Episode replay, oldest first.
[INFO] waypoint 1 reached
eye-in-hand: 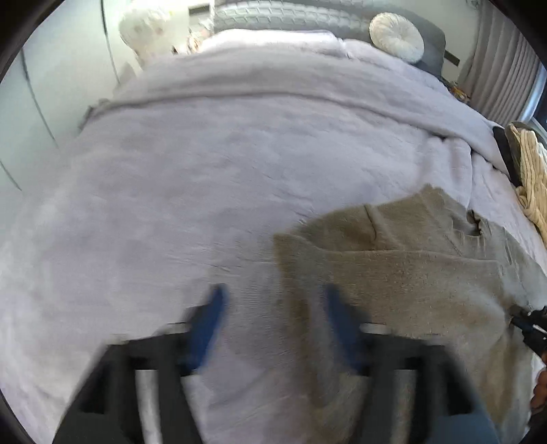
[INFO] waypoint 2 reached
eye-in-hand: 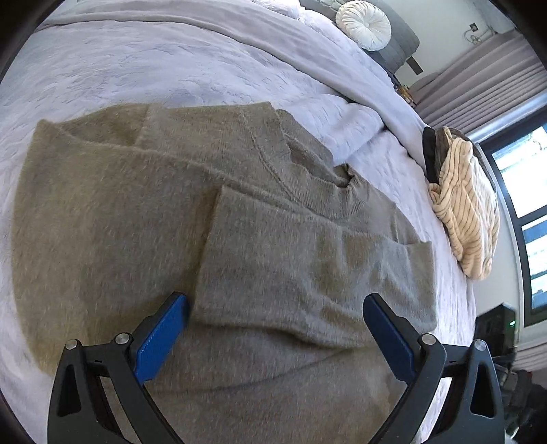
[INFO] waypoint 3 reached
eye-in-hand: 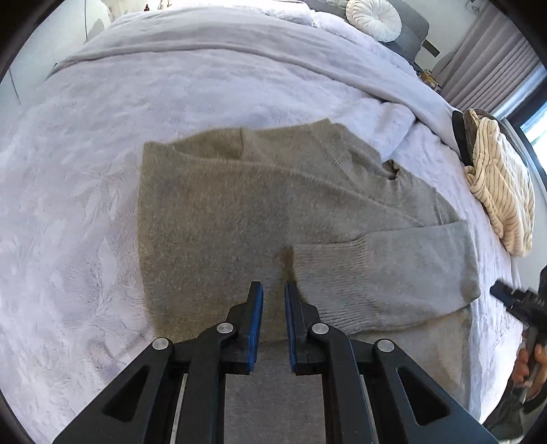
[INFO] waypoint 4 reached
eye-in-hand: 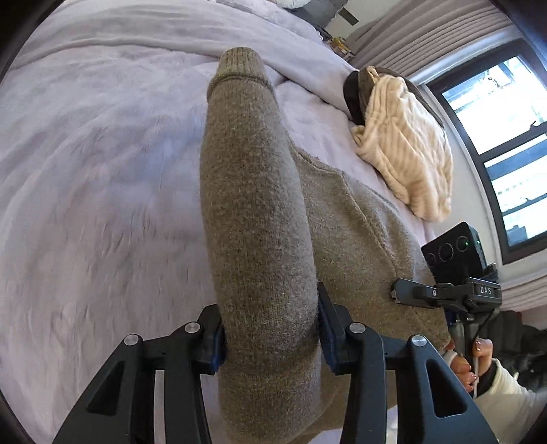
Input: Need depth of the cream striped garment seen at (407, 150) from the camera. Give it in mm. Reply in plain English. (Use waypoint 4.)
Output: Looks like 449 millimeters.
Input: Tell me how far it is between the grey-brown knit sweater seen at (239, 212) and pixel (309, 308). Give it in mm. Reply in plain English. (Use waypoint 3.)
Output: I'd say 90 millimeters.
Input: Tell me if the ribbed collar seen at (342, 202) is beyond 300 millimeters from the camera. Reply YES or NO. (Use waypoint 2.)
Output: NO
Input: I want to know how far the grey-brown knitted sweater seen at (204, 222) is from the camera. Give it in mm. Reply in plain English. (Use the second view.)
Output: About 118 millimeters from the camera.
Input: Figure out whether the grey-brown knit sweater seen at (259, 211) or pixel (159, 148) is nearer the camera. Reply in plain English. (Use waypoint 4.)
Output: The grey-brown knit sweater seen at (259, 211) is nearer the lens.
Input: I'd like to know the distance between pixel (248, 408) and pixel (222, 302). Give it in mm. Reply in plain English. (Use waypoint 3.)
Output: It comes to 87 millimeters.
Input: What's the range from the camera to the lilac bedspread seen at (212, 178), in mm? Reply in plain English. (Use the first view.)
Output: It's roughly 232 millimeters from the lens.
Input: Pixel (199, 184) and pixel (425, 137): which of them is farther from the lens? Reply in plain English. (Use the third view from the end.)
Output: That's pixel (425, 137).
